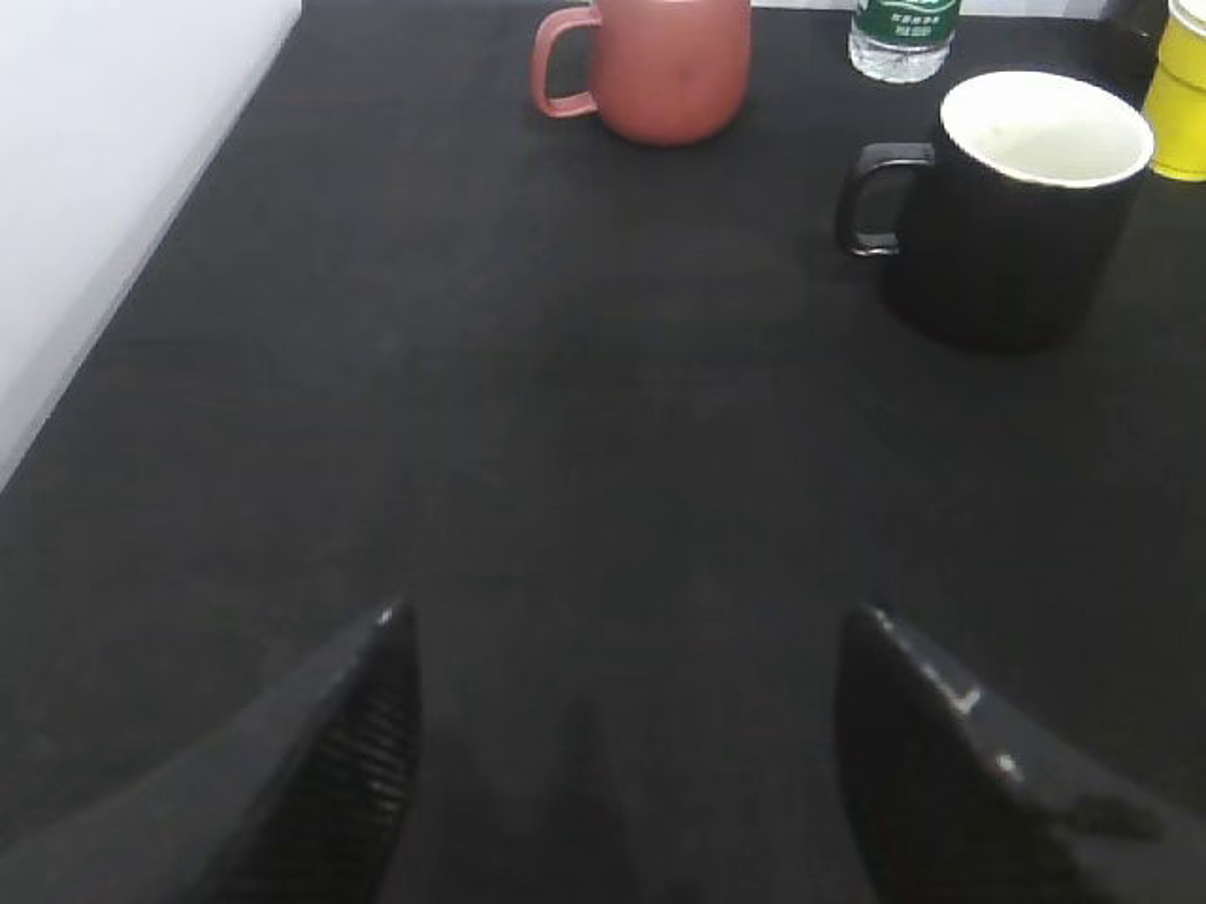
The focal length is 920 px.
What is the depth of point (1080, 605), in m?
0.311
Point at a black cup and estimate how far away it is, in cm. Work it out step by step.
Position in the image: (1018, 209)
Edges: (930, 333), (1037, 72)
Size in pixels = sqrt((1037 - 930)^2 + (333 - 72)^2) = 282 px
Actual size: about 11.8 cm
Depth = focal length * actual size / size in pixels = 920 * 11.8 / 282 = 38.5 cm
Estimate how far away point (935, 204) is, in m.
0.378
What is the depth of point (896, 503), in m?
0.341
